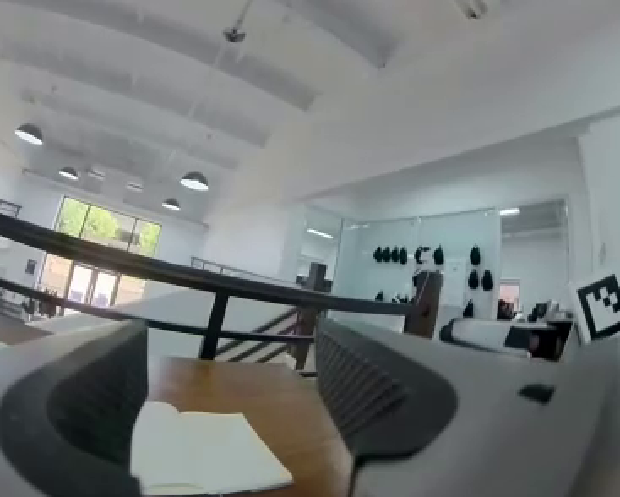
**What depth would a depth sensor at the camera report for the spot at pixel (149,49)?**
approximately 7.8 ft

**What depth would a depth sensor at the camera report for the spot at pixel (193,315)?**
approximately 7.0 ft

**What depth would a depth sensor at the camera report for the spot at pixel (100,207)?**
approximately 14.5 ft

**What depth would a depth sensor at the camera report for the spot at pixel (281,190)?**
approximately 13.0 ft

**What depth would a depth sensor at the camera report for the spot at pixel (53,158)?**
approximately 11.9 ft

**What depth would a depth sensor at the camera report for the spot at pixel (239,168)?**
approximately 18.3 ft

